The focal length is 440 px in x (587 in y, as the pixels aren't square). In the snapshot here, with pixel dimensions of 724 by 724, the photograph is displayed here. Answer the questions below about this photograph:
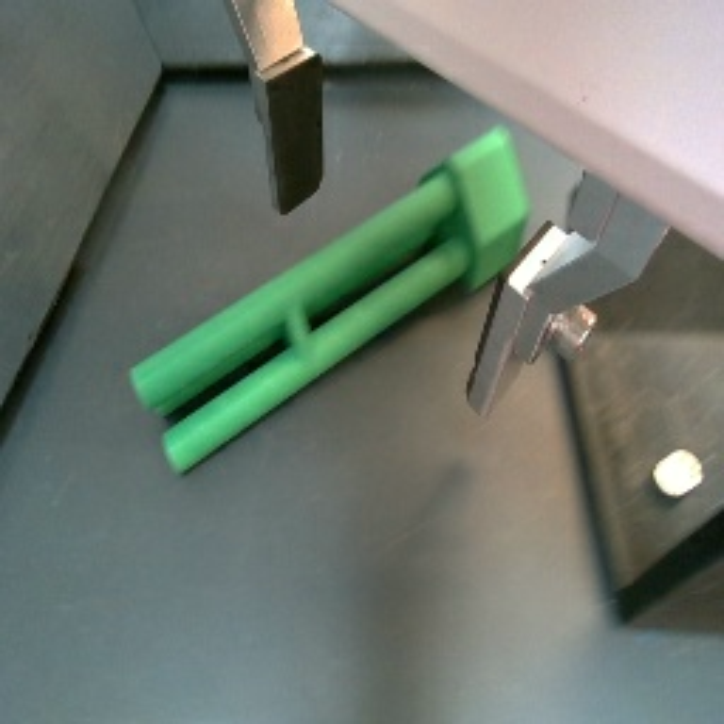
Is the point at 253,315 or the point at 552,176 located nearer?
the point at 253,315

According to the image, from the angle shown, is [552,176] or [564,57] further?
[552,176]

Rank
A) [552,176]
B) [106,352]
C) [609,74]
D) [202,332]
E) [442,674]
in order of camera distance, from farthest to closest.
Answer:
1. [552,176]
2. [106,352]
3. [202,332]
4. [442,674]
5. [609,74]

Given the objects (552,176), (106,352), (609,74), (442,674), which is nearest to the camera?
(609,74)

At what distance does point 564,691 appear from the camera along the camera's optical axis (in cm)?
11.9

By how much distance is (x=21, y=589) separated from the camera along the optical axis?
13.7 centimetres

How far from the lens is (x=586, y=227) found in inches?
3.59

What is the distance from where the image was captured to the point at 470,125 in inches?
9.46

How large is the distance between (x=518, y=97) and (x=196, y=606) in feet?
0.426

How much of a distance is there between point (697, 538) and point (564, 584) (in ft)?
0.144

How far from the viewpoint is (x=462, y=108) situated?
248mm

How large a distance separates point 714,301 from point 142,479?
0.689 feet

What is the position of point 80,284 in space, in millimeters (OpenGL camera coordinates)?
(-122, 27, -196)

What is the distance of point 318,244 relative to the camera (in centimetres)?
20.2

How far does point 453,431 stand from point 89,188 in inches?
7.29

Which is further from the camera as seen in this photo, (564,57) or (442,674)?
(442,674)

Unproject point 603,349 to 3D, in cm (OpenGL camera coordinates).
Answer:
(9.2, 0.4, -16.1)

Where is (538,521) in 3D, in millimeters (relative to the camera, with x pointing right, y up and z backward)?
(59, -38, -141)

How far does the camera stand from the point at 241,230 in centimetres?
20.8

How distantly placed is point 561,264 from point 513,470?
6.8 centimetres

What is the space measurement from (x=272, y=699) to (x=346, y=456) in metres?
0.059

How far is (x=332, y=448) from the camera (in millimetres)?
155

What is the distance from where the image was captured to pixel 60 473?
15.4cm
